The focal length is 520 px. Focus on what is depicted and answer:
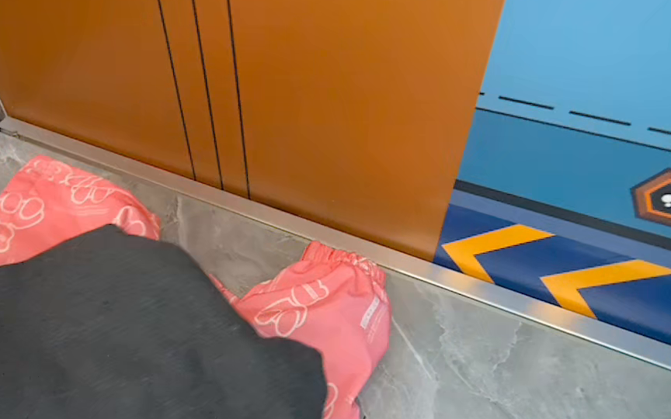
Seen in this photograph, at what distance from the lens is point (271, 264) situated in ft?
1.626

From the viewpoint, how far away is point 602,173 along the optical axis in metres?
0.418

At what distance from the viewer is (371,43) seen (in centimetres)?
41.7

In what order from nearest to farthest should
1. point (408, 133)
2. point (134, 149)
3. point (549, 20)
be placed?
point (549, 20) → point (408, 133) → point (134, 149)

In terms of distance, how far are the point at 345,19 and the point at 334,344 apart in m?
0.222

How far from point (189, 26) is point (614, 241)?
378 millimetres

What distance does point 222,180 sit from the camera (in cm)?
58.3

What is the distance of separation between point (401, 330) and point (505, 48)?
211 millimetres

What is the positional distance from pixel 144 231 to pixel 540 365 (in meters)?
0.332

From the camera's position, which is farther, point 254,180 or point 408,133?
point 254,180

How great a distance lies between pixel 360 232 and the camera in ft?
1.789

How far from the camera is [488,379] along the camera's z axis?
0.431 meters

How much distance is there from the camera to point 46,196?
1.398ft

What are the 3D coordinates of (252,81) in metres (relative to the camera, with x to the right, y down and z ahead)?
(-0.079, -0.105, 0.480)

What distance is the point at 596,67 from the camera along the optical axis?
376 millimetres

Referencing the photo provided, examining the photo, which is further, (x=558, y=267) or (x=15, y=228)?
(x=558, y=267)

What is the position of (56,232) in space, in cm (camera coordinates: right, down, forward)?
(-23.3, 1.7, 40.0)

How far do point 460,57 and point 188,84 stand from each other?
0.253 meters

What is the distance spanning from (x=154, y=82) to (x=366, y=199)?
0.240 m

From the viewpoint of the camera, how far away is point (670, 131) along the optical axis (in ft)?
1.260

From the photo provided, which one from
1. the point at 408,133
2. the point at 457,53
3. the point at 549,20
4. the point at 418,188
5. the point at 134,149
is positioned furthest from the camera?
the point at 134,149

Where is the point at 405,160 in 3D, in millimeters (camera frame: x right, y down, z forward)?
(53, -36, 471)

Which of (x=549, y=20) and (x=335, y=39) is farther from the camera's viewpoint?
(x=335, y=39)
